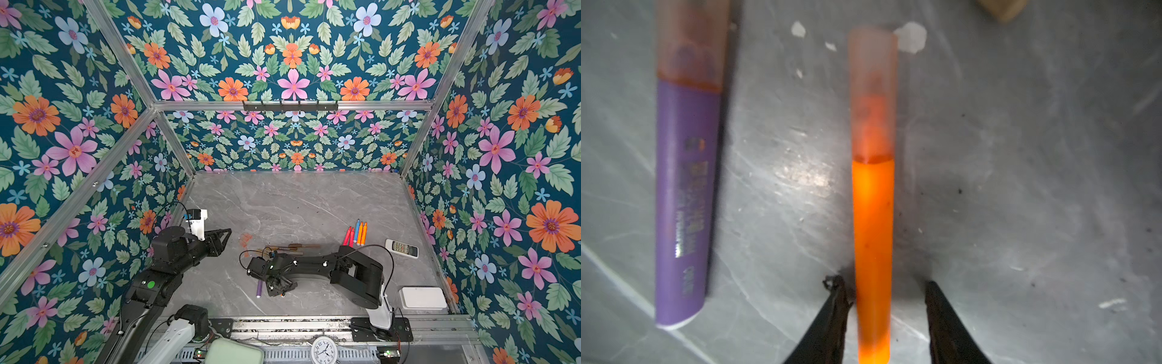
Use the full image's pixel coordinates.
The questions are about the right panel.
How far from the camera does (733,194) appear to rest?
83 millimetres

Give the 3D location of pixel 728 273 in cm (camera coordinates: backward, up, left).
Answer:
(-9.4, -4.2, 7.2)

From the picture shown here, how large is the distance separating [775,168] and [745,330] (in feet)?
0.282

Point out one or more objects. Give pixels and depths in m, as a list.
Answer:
- orange pen (873, 221): 0.074 m
- purple pen (685, 205): 0.072 m

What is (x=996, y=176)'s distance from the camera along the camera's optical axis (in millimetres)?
81

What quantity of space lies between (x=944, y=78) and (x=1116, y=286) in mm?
123

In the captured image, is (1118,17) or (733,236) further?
(733,236)

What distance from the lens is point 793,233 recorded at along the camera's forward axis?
0.289ft

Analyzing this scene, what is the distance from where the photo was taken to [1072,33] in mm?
67

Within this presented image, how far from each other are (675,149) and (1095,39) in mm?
141

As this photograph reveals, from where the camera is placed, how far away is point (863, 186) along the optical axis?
0.235 ft

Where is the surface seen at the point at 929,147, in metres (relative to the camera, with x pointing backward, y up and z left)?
(-0.078, 0.010, -0.017)

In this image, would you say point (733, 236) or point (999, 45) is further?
point (733, 236)

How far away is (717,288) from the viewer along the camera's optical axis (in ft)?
0.318

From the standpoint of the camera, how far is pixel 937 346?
0.240 feet

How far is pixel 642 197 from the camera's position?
84 mm

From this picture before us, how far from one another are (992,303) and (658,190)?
5.66 inches
